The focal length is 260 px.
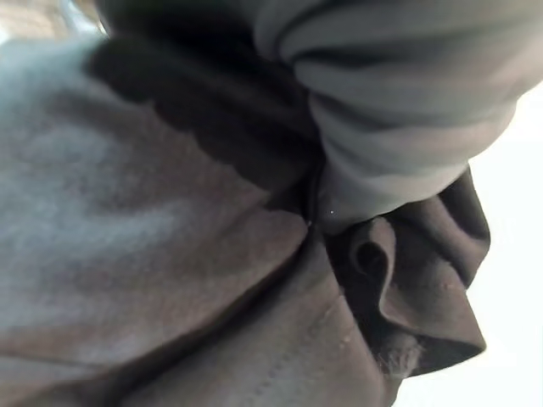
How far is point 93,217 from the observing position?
0.224 ft

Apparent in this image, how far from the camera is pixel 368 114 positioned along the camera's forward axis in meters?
0.062

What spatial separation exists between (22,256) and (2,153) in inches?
1.10

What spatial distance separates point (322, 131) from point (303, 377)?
0.069 m

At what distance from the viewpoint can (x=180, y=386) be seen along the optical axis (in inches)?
2.61

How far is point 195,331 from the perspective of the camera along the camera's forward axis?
0.229ft

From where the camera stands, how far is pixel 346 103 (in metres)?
0.062

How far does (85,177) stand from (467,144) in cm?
9.4

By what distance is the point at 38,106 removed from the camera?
0.226ft

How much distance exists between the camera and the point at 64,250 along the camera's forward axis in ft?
0.206

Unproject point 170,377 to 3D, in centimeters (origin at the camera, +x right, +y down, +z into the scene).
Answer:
(-2.7, 4.0, 6.7)

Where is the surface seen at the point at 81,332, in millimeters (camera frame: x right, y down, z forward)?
(-44, 26, 60)

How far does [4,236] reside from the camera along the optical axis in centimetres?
6.1

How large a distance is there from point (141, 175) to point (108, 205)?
0.46 inches

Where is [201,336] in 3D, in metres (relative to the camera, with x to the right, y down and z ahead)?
(-0.020, 0.031, 0.071)

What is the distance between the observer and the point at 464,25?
0.142 ft

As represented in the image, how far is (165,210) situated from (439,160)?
0.071 metres
